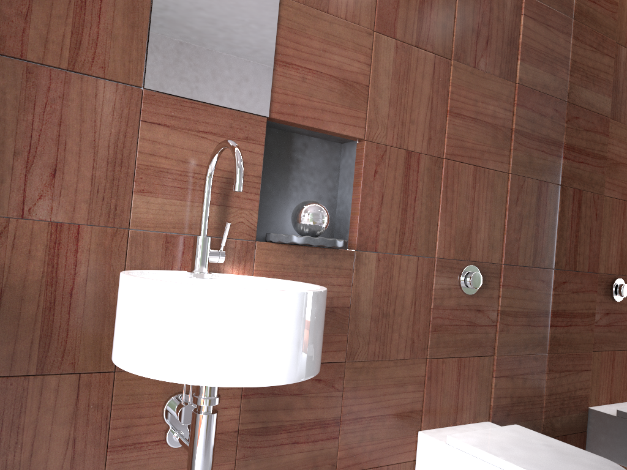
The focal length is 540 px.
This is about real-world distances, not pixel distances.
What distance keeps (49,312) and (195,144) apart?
1.60 feet

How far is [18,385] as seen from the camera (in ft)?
3.61

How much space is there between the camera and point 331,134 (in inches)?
60.3

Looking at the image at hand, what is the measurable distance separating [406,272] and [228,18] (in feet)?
2.87

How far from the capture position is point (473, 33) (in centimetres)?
178

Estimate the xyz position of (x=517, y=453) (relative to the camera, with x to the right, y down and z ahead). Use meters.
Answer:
(0.56, 0.60, 1.50)

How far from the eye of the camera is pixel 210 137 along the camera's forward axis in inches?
51.5

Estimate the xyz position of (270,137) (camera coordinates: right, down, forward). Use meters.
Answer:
(-0.12, -0.27, 1.52)

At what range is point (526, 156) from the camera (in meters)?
1.93

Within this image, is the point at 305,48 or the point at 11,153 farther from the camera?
the point at 305,48

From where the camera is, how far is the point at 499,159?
1.87 meters

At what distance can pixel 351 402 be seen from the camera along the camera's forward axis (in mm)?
1554

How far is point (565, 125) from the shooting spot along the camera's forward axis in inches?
80.8

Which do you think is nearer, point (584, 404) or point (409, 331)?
point (409, 331)

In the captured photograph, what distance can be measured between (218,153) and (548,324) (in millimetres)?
1449

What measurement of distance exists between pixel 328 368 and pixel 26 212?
0.85 m

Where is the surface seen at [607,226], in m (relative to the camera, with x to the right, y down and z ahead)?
(1.02, -0.03, 1.88)

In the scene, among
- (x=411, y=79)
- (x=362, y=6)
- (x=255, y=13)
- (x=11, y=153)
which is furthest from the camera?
(x=411, y=79)

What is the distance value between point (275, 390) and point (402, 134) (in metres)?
0.83

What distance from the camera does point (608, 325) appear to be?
185 cm

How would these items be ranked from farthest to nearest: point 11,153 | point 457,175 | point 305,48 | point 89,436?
1. point 457,175
2. point 305,48
3. point 89,436
4. point 11,153

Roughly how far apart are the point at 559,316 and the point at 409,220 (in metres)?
0.79

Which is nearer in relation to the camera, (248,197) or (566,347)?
(248,197)
